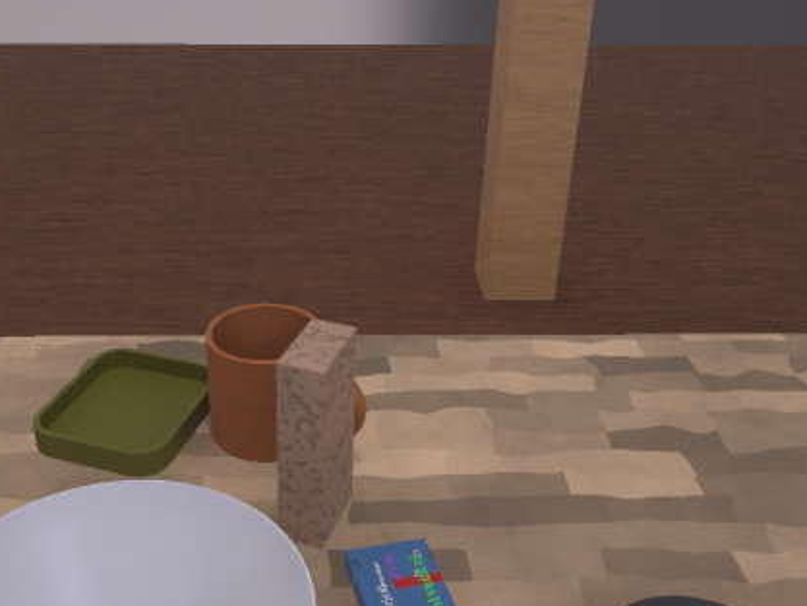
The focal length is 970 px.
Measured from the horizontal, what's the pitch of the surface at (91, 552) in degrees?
54
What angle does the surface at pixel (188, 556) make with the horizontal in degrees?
54
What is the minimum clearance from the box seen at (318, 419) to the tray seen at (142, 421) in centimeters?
8.6
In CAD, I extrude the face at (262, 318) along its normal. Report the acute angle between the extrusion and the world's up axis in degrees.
90
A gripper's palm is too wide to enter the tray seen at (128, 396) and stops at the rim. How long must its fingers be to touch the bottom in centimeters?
1.3
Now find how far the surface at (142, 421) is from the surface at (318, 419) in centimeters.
17.5
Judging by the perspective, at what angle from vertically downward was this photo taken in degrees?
61
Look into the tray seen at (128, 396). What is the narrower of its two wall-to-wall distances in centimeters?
8.2
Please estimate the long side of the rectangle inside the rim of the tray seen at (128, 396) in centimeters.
9.6
